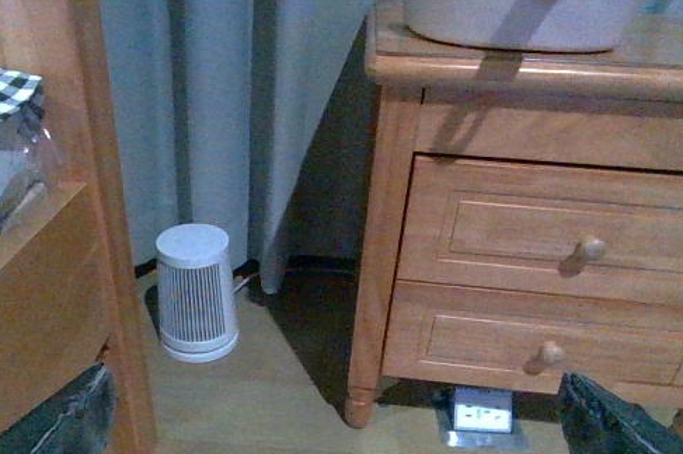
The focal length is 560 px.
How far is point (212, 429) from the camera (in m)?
0.761
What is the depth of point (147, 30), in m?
0.779
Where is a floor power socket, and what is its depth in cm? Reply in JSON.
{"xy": [481, 418], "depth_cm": 73.0}
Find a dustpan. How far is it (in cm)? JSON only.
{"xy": [525, 10], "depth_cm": 48.1}
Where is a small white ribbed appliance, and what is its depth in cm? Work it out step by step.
Position in the image: (195, 292)
Endpoints: (188, 225), (201, 361)
Apparent span = √((201 − 188)² + (361 − 225)²) = 137 px
Actual span ≈ 21.2 cm
Depth = focal length × actual span ÷ apparent span = 560 × 21.2 ÷ 137 = 86.7 cm
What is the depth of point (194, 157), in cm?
83.4
